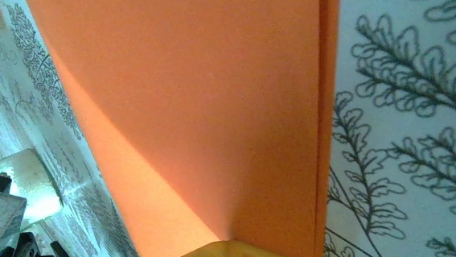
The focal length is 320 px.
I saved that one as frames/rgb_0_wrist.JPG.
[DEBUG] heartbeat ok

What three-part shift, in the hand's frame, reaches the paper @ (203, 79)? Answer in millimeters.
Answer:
7 mm to the left, 54 mm up, 2 mm back
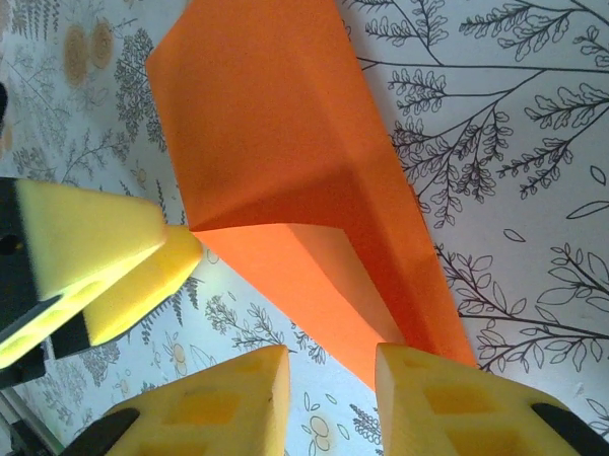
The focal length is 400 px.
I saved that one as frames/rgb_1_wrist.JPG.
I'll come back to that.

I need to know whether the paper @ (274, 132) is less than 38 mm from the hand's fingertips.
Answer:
no
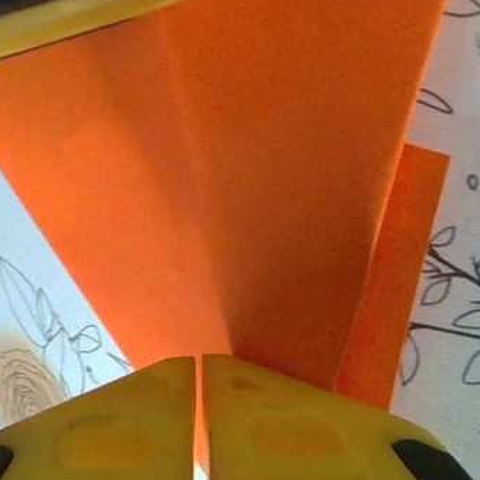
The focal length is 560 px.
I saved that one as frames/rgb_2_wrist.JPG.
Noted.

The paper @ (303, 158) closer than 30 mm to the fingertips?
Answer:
no
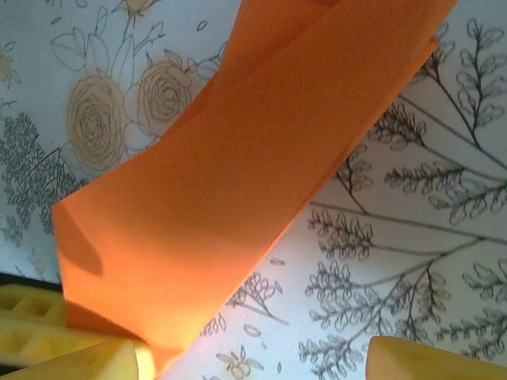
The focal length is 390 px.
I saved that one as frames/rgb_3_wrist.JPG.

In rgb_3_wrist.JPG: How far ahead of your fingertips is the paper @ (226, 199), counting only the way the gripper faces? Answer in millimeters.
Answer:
26 mm
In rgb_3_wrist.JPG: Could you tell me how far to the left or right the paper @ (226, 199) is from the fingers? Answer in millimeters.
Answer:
7 mm to the left
